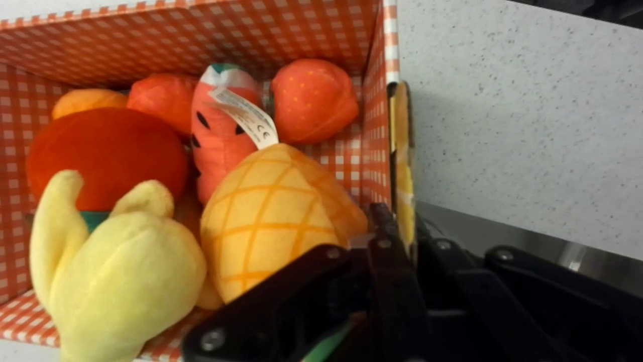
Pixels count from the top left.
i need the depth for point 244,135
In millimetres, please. Point 244,135 sits about 217 mm away.
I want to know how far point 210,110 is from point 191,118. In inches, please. It comes to 1.2 in.
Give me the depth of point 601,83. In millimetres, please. Its depth is about 252 mm.
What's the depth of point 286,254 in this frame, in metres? The depth is 0.155 m.
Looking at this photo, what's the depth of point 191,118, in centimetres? Estimated at 23.6 cm.
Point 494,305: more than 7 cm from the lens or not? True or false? true
